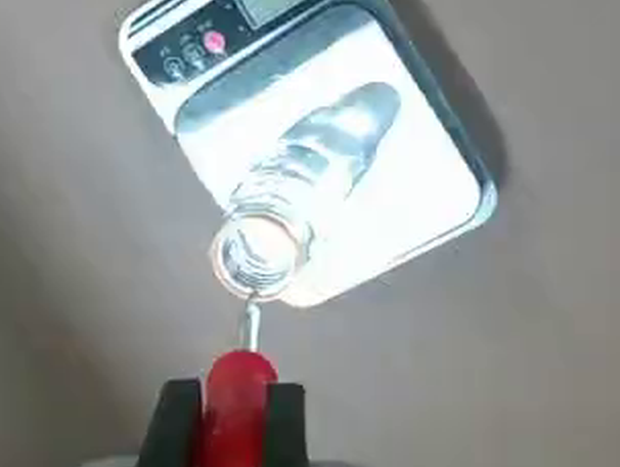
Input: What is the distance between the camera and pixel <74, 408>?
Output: Roughly 22.6 inches from the viewpoint.
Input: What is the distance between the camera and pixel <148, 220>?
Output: Roughly 19.9 inches from the viewpoint.
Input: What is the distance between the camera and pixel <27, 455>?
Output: Roughly 23.5 inches from the viewpoint.
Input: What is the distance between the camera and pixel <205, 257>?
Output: Roughly 20.1 inches from the viewpoint.
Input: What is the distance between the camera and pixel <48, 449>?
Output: Roughly 23.3 inches from the viewpoint.
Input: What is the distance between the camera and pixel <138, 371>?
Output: Roughly 21.7 inches from the viewpoint.
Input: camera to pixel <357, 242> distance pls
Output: Somewhere near 18.0 inches.
